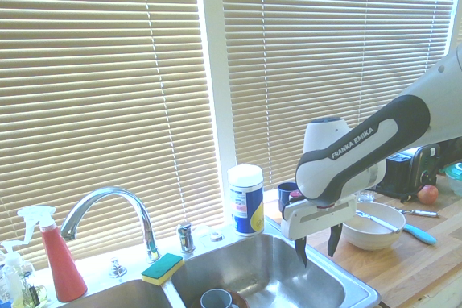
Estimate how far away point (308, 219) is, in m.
0.71
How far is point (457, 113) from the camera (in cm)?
39.3
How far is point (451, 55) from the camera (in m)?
0.40
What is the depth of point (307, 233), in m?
0.72
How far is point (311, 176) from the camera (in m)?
0.54
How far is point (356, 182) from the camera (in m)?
0.56
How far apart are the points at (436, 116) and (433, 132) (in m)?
0.02
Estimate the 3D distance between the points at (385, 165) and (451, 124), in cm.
19.3
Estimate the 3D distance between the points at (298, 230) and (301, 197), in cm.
7.4
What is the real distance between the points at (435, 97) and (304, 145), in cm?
29.6
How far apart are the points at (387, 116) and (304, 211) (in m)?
0.31
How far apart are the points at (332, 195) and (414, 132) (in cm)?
16.7
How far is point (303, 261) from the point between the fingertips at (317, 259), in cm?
5.5
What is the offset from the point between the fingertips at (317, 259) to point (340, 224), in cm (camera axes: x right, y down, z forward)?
5.1, -8.9, -2.2
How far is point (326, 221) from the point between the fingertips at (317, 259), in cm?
11.7
